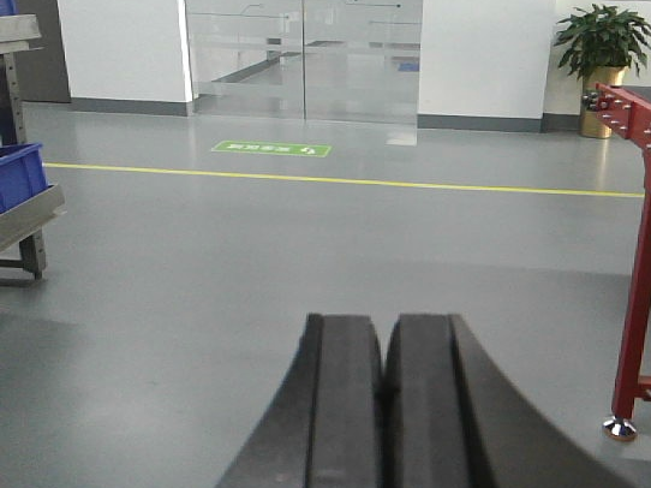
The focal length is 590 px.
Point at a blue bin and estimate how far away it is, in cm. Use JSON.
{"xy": [22, 176], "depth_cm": 177.9}
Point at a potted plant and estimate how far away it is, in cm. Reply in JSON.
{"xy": [607, 37], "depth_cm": 409.5}
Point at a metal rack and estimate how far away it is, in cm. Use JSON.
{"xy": [22, 221], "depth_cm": 174.6}
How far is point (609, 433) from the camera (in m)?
1.421
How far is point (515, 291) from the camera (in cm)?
208.9
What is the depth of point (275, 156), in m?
3.678
